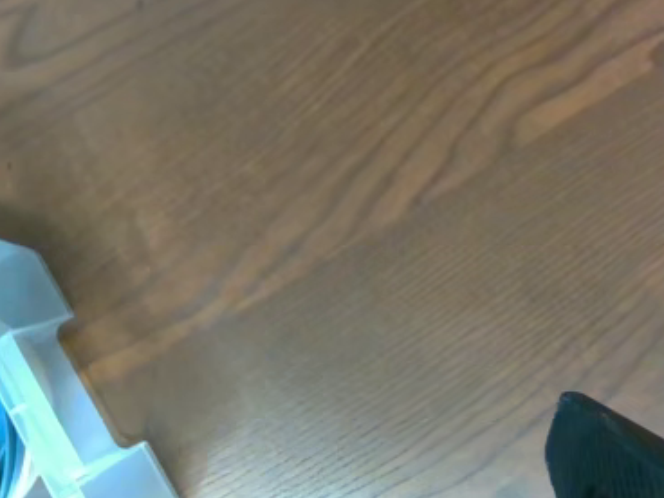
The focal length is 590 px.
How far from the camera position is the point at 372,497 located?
40.0 cm

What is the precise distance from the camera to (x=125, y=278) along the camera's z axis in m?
0.414

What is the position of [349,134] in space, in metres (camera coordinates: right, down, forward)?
(0.011, -0.080, 0.408)

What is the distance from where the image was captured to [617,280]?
15.54 inches

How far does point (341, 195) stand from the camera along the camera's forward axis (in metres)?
0.407

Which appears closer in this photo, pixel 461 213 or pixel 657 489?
pixel 657 489

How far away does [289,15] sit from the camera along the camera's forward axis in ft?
1.355

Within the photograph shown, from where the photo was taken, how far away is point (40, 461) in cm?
28.8

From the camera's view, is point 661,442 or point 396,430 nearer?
point 661,442

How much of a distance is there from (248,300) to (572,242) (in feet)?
0.710

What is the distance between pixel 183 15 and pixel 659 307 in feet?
1.239

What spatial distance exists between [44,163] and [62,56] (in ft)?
0.275

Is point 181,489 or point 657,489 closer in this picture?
point 657,489

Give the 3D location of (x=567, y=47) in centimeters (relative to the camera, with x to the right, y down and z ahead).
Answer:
(15.4, -13.3, 40.1)

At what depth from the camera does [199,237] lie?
0.412m

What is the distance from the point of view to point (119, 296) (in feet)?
1.358

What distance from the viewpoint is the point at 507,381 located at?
397mm

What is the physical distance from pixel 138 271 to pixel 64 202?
79mm

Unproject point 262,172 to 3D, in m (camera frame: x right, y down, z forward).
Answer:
(-0.050, -0.054, 0.411)

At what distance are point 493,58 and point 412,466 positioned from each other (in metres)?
0.276

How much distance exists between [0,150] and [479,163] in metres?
0.355
